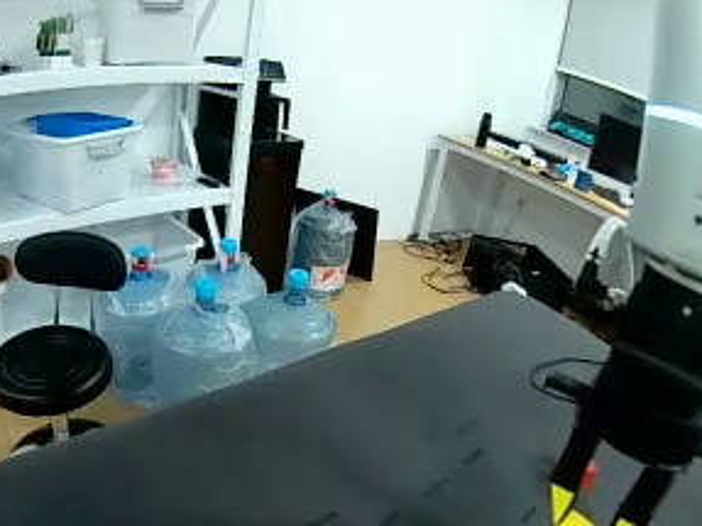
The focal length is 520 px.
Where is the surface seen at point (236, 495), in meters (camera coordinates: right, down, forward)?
(-0.092, 0.189, 0.382)

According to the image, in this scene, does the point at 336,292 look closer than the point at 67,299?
No

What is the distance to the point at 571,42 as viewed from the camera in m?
2.824

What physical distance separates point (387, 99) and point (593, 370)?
202.0 cm

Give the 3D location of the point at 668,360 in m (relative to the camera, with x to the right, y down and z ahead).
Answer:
(0.173, 0.043, 0.237)

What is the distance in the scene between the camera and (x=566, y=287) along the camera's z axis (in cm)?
254.0

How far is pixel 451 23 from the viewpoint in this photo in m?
2.481

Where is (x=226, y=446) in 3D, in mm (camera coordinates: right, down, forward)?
(-111, 163, 431)

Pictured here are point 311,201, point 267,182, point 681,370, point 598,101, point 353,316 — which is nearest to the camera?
point 681,370

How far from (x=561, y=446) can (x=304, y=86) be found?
6.460ft

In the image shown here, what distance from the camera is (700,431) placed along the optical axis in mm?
222

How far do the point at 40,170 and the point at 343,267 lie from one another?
1.344m

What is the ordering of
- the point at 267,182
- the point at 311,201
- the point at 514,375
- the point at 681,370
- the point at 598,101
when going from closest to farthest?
the point at 681,370
the point at 514,375
the point at 267,182
the point at 311,201
the point at 598,101

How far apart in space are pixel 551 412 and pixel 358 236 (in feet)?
5.927

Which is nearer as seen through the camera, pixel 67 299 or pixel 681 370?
pixel 681 370

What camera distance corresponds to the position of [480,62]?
271.4 cm

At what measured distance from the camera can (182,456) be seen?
0.407m

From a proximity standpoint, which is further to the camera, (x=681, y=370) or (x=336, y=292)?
(x=336, y=292)

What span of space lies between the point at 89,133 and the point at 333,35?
4.221 ft

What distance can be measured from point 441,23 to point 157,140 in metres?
1.556

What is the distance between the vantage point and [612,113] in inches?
109.13

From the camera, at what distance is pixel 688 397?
0.741ft

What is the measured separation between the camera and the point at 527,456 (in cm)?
50.3
